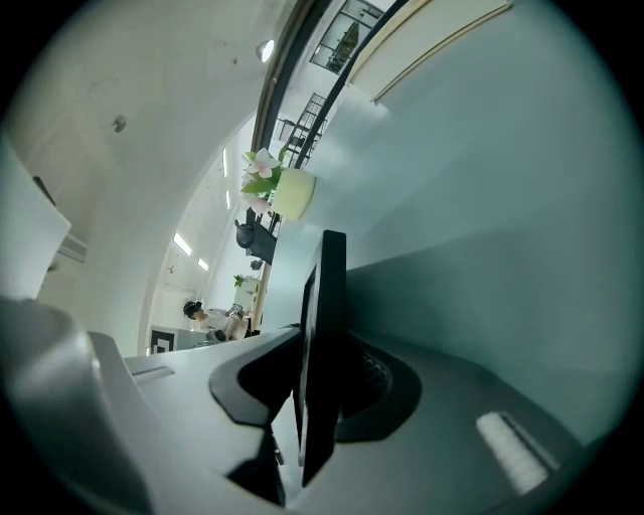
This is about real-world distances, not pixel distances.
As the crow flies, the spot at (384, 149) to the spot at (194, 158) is 3.14 metres.
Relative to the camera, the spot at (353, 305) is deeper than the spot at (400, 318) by 0.05 metres.
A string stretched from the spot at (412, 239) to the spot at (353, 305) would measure 0.07 metres.
